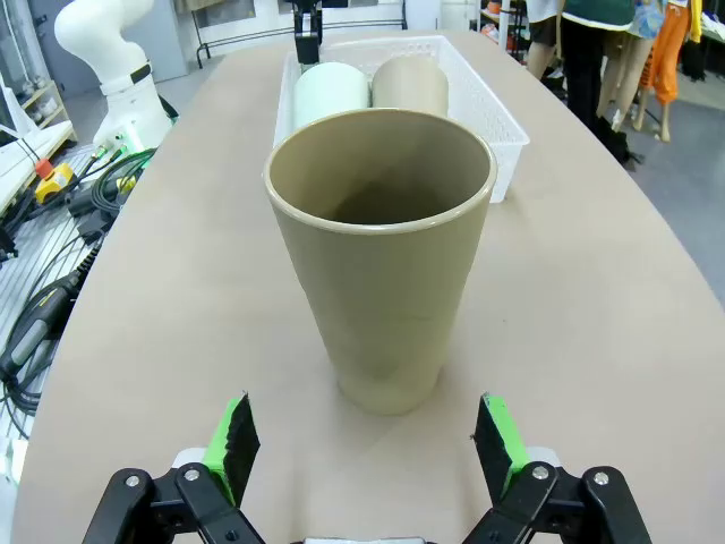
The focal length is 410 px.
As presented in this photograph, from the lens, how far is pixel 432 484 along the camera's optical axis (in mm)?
214

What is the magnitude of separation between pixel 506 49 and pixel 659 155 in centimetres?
125.4

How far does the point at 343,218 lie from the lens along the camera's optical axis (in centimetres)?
20.0

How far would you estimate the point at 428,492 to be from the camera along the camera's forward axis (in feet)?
0.691

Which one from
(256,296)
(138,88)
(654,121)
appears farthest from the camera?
(654,121)

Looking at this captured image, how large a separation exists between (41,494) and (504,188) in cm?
46.1

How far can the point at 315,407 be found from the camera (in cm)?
25.1

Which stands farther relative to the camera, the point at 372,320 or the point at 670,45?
the point at 670,45

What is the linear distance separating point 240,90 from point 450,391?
60.1 cm

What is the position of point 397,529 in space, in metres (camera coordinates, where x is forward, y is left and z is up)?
(0.198, -0.017, -0.132)

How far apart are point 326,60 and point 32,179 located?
769 mm

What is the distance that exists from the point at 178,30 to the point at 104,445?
3962mm

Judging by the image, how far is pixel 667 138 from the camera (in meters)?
2.063

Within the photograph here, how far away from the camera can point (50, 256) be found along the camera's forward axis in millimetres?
599

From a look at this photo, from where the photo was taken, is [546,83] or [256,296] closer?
[256,296]

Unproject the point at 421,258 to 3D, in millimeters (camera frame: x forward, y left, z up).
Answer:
(131, -18, 9)

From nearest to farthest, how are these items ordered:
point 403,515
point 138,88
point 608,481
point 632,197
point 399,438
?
point 608,481
point 403,515
point 399,438
point 632,197
point 138,88

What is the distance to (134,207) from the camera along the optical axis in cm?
41.3

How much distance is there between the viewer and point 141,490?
0.079 metres

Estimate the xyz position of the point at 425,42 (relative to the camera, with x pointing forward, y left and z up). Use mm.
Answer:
(477, -80, 325)

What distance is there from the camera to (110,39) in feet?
1.826

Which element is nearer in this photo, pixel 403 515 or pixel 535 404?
pixel 403 515

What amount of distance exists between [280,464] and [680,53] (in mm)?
5018
